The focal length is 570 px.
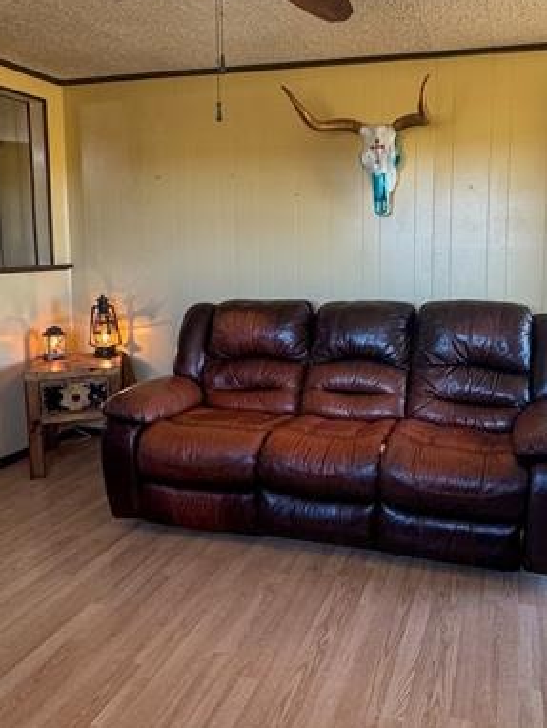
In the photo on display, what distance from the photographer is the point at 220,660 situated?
2.02m

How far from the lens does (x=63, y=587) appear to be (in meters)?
2.53

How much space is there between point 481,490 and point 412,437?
43 centimetres

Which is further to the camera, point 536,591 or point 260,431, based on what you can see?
point 260,431

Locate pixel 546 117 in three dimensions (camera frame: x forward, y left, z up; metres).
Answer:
(2.89, -1.54, 1.40)

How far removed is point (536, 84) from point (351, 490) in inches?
95.5

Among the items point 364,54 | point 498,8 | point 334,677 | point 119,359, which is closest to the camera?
point 334,677

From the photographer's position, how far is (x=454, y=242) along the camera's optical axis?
3.22m

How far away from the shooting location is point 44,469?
3.75 metres

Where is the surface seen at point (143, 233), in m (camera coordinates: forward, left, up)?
(4.04, 0.84, 0.92)

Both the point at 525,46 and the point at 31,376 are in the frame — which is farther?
the point at 31,376

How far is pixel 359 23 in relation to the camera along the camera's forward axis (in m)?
2.74

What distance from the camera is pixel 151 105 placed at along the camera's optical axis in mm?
3849

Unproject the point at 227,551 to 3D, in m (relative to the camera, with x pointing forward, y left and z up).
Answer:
(2.70, 0.17, -0.82)

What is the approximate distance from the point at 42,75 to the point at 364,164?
90.9 inches

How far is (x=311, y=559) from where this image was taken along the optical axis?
2580 mm

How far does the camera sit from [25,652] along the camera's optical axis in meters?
2.17

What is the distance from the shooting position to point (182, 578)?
2.52 metres

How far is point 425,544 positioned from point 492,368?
987 millimetres

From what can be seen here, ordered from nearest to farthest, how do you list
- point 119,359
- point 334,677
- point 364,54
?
point 334,677 < point 364,54 < point 119,359

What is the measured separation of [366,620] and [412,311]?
162 centimetres

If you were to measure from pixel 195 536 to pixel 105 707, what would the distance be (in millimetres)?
1005

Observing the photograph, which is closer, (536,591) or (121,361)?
(536,591)
